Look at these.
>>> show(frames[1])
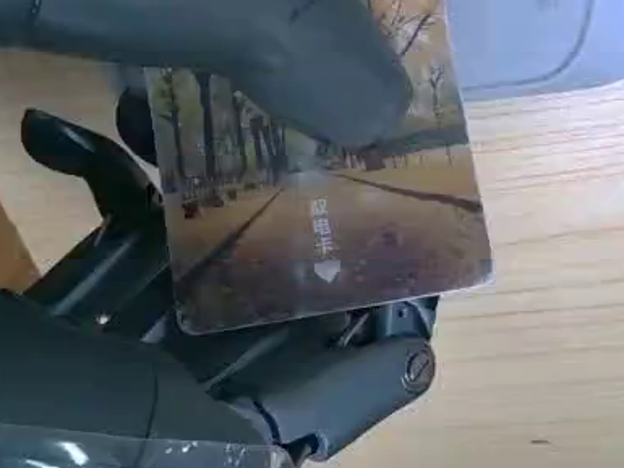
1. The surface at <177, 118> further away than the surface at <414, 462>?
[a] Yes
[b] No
[b]
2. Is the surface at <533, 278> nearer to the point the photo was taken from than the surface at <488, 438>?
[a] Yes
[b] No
[a]
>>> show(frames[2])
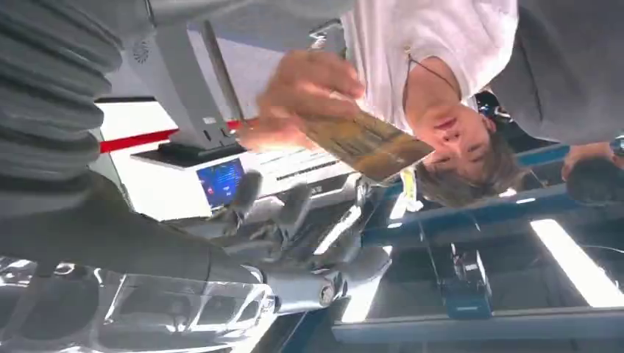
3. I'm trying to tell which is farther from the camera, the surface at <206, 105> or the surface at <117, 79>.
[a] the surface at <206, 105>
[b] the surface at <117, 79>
[b]
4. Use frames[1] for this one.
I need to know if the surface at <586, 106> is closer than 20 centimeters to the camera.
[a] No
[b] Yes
[b]
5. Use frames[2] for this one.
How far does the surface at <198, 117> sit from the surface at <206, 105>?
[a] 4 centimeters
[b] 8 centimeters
[b]
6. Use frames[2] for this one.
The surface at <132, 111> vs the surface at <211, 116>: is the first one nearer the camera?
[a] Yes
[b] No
[b]
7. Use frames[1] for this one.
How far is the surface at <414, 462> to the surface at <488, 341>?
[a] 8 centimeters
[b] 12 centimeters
[a]
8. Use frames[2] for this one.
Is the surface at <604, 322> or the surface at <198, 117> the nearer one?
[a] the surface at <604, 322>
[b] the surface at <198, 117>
[b]
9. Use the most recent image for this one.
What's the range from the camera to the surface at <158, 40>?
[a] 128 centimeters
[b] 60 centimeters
[a]
